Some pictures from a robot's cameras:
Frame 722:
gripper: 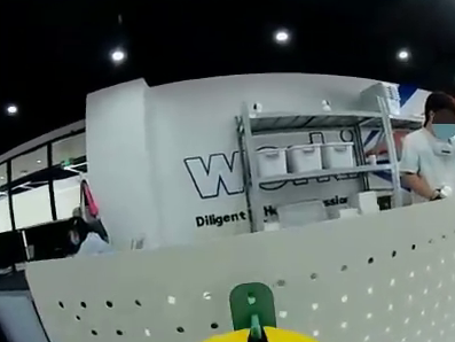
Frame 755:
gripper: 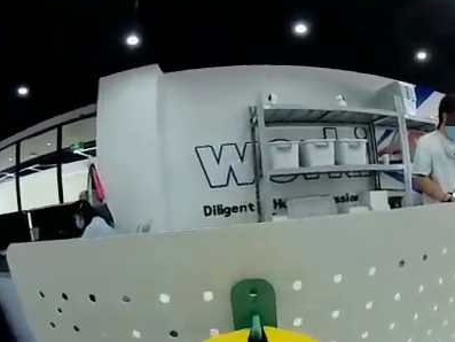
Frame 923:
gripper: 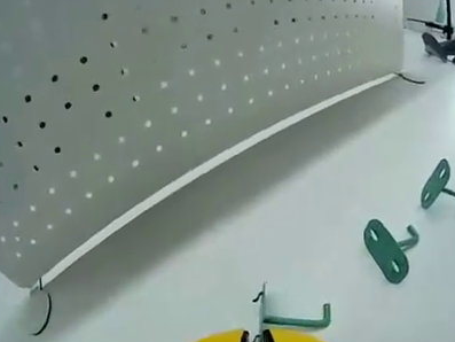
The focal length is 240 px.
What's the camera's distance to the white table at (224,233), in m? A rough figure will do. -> 0.2m, roughly.
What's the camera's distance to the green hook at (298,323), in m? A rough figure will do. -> I'd estimate 0.1m.
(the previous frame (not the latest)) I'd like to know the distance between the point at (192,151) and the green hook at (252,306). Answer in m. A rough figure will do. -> 2.5m or so.
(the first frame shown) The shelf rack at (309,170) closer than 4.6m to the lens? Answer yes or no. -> Yes
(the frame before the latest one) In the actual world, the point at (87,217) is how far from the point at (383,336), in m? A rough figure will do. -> About 2.1m.
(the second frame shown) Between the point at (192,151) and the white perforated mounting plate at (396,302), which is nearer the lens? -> The nearer one is the white perforated mounting plate at (396,302).
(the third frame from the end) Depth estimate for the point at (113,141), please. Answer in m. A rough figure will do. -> Around 2.4m.
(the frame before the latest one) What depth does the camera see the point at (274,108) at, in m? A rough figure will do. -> 2.0m from the camera.
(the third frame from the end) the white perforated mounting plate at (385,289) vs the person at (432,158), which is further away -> The person is the more distant one.
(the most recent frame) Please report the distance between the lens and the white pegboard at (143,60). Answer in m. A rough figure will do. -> Looks like 0.2m.
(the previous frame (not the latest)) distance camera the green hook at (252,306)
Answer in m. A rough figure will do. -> 0.1m, roughly.
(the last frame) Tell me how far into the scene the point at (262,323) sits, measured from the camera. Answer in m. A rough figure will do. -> Roughly 0.1m.
